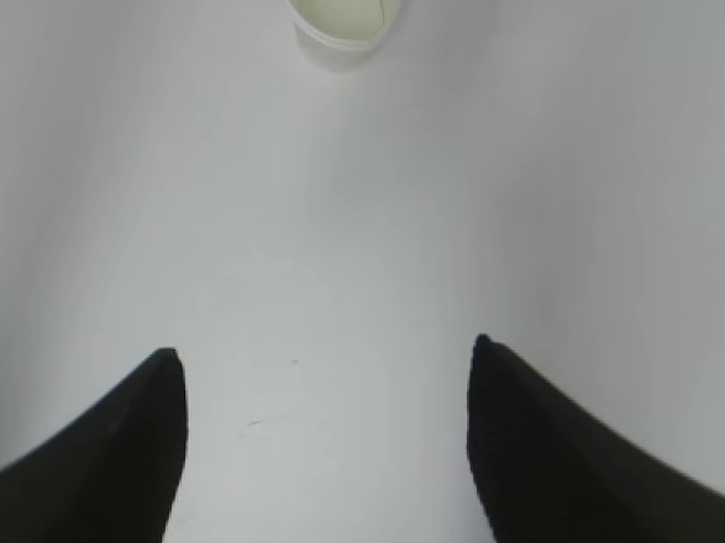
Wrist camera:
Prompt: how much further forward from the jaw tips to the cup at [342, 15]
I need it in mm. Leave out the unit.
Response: 320

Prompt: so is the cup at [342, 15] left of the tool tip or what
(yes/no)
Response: No

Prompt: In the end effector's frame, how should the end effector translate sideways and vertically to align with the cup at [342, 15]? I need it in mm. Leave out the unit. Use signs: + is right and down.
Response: 17, -54

